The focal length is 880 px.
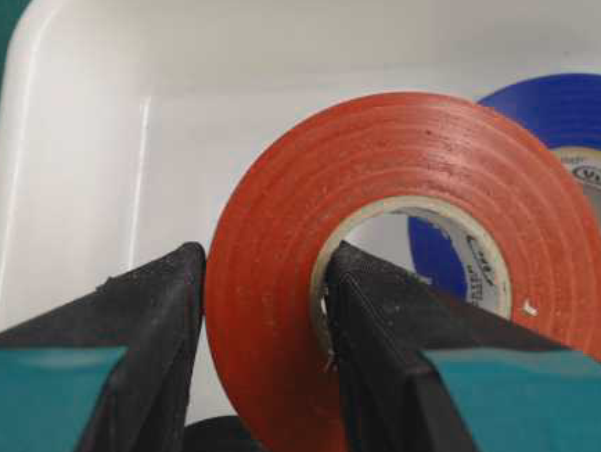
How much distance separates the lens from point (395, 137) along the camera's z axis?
14.0 cm

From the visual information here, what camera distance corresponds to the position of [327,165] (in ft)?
0.459

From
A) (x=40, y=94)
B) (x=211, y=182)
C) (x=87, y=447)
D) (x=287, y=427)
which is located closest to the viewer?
(x=87, y=447)

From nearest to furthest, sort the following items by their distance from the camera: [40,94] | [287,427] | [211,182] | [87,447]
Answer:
1. [87,447]
2. [287,427]
3. [40,94]
4. [211,182]

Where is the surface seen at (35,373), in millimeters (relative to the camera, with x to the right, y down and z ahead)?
(-26, 15, 85)

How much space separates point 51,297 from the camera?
224mm

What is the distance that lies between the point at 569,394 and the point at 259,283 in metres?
0.067

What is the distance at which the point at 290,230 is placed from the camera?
140 mm

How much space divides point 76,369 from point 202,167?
0.166 meters

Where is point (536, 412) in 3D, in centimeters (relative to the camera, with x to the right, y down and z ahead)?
(2.0, 1.6, 7.7)

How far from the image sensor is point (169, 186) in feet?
0.822

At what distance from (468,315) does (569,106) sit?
0.118m

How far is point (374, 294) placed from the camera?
4.43 inches

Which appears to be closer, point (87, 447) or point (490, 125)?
point (87, 447)

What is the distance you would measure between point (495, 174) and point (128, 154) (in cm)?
14.0

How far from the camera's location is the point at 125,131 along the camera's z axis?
255 millimetres

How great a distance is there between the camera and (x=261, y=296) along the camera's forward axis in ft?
0.457

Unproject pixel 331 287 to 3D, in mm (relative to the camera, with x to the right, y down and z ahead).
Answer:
(5, 10, 137)

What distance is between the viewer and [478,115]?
0.140m

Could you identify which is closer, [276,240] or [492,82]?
[276,240]

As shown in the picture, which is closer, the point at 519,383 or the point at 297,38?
the point at 519,383

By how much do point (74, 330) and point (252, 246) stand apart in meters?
0.039
